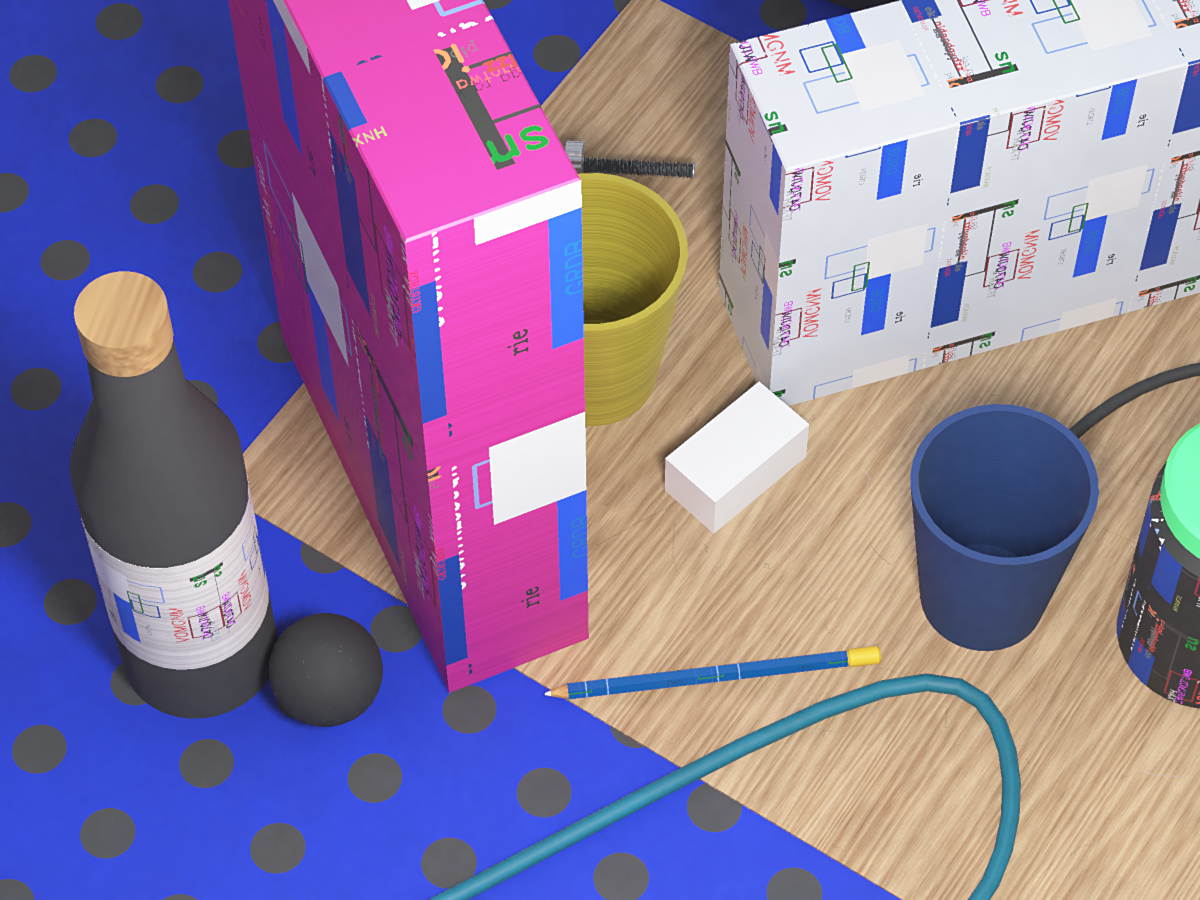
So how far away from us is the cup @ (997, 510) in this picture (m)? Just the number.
1.23
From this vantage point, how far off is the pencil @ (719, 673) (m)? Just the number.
1.22
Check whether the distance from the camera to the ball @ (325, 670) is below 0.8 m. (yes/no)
No.
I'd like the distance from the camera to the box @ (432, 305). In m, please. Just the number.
1.00
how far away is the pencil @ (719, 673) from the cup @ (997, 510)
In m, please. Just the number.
0.12
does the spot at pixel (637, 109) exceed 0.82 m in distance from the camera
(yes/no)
Yes.
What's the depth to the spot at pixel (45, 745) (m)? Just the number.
1.21
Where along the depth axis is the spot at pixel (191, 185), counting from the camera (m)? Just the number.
1.35
